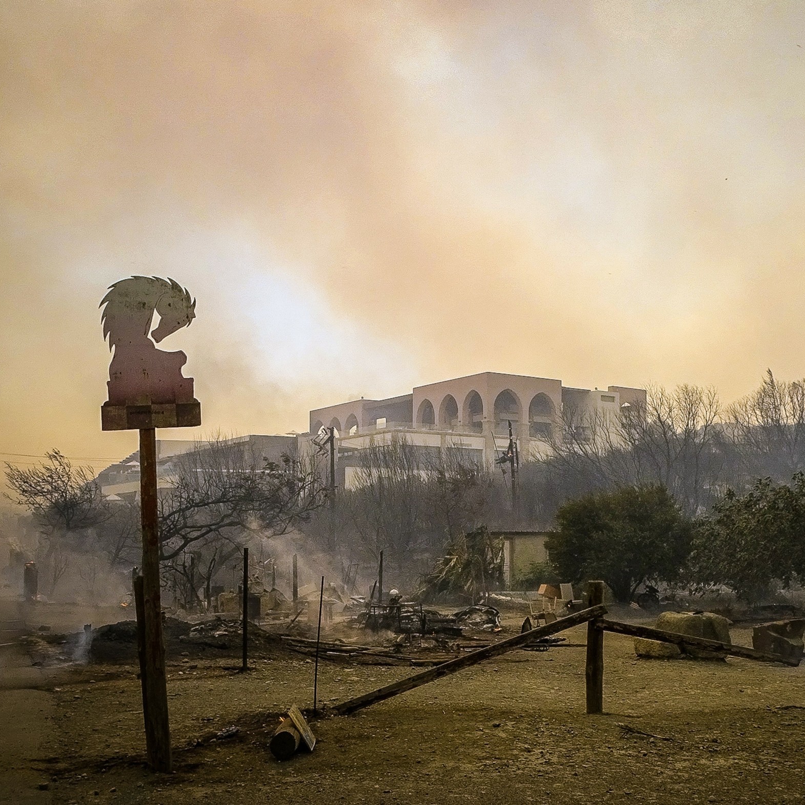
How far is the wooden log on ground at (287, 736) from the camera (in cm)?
711.3
